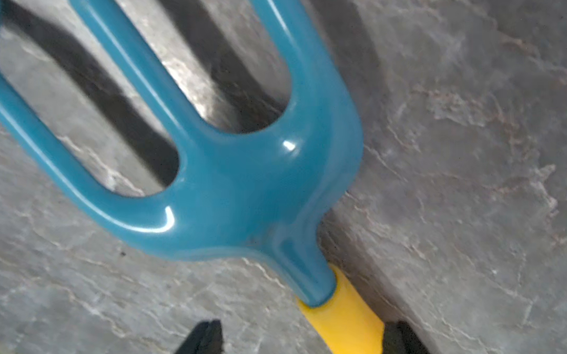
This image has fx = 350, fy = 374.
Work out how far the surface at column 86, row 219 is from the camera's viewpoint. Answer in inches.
approximately 4.8 inches

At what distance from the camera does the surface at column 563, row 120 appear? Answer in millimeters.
approximately 104 millimeters

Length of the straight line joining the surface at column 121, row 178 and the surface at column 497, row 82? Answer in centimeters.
approximately 11.6 centimeters

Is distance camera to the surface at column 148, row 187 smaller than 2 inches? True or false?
false

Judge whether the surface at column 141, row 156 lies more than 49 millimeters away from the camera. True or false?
true

